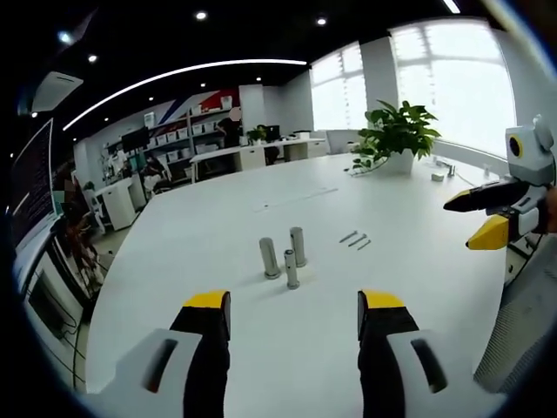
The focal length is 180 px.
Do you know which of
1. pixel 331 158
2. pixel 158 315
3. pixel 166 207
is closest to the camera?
pixel 158 315

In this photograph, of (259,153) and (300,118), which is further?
(300,118)

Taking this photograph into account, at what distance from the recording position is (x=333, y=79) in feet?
10.203

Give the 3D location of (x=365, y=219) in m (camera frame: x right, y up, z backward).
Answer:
(0.176, -0.018, -0.408)

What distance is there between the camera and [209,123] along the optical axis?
172.28 inches

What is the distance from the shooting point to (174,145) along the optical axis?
4.185 m

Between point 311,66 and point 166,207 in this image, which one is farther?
point 311,66

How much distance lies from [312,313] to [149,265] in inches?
13.73

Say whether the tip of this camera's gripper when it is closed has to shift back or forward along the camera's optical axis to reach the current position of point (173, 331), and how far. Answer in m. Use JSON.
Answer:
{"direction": "back", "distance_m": 0.059}

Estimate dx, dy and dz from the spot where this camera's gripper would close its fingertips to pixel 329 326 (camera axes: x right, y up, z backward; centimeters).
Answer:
(4.4, -7.8, -7.1)

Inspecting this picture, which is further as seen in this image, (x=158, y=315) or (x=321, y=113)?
(x=321, y=113)

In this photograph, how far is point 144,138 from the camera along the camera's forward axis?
8.668 feet

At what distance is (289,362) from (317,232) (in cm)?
26.7

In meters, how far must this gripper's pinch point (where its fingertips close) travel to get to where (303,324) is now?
0.111

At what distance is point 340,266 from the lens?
0.283 m

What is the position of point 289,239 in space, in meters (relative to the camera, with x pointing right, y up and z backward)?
(-0.001, -0.055, -0.367)

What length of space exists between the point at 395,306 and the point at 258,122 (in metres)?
5.789

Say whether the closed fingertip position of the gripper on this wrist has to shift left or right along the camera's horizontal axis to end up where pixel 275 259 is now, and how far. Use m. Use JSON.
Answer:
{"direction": "left", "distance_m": 0.025}

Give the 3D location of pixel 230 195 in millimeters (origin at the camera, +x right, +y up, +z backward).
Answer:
(-223, 63, -662)

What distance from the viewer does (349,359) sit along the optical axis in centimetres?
14.2

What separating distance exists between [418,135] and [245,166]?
260.5 centimetres

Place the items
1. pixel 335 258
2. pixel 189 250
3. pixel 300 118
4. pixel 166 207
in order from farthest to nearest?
1. pixel 300 118
2. pixel 166 207
3. pixel 189 250
4. pixel 335 258

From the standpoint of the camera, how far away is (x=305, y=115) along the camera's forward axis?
443.0 cm

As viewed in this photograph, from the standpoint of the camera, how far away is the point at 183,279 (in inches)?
10.74

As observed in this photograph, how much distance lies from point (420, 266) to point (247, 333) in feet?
0.936

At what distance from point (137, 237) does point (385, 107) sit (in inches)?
122.51

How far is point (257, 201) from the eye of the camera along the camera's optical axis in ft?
1.881
